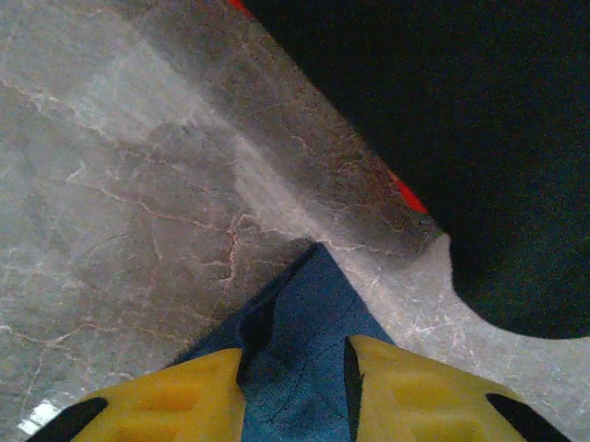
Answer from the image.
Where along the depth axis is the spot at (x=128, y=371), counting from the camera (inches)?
Roughly 4.0 inches.
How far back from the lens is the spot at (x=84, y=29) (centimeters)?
The spot at (x=84, y=29) sits about 8.7 centimeters away.
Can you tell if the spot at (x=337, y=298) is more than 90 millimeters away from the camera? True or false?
True.
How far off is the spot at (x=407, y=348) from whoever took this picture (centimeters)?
Maybe 12.8 centimeters.
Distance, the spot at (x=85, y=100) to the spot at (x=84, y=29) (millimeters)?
Looks like 17 millimeters.
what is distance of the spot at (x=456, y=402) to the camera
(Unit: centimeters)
Around 6.1 centimeters.
